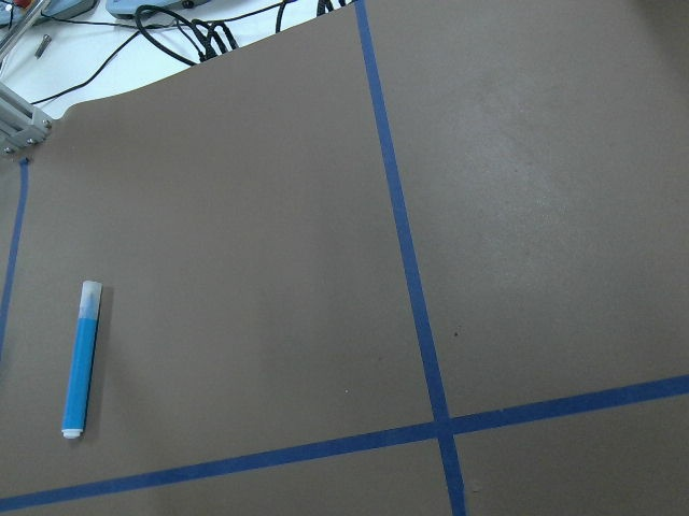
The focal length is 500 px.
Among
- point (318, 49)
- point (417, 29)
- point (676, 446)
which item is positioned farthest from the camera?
point (318, 49)

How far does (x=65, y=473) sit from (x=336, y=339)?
0.246 meters

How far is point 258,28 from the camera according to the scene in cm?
67.6

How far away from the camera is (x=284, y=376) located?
0.365m

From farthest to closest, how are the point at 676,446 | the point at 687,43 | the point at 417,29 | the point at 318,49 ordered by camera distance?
1. the point at 318,49
2. the point at 417,29
3. the point at 687,43
4. the point at 676,446

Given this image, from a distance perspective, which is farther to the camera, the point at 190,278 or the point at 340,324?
the point at 190,278

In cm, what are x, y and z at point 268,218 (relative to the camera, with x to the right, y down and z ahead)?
(-6.5, -3.2, 42.3)

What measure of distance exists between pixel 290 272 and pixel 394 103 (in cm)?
17.0

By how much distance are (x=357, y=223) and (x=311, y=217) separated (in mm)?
41

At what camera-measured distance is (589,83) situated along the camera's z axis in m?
0.374

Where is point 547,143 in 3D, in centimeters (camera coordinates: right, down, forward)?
(14.9, -8.3, 36.6)

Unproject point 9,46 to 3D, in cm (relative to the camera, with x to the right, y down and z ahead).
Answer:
(-55.2, -34.6, 81.2)

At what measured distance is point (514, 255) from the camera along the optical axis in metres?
0.343

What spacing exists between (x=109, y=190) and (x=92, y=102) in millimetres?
128

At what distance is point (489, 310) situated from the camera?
1.100 feet

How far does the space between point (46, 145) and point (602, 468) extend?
0.605 meters

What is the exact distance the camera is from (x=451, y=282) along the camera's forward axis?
1.151 ft

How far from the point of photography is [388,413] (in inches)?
13.06

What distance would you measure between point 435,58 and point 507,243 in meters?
0.185

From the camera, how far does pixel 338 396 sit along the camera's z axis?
34.7cm

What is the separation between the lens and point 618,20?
1.264 feet

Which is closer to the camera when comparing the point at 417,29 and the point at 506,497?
the point at 506,497
